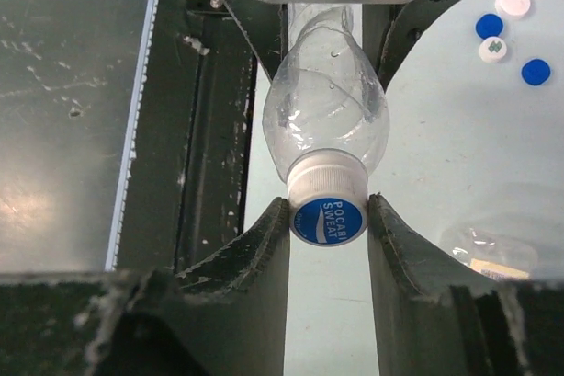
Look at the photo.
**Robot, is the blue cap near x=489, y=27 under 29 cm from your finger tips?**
nope

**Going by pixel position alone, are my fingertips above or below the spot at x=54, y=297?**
above

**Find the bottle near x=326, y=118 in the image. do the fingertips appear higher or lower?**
lower

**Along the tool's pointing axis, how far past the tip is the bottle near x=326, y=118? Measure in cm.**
roughly 3.4 cm

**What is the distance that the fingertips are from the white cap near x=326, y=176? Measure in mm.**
roughly 13 mm

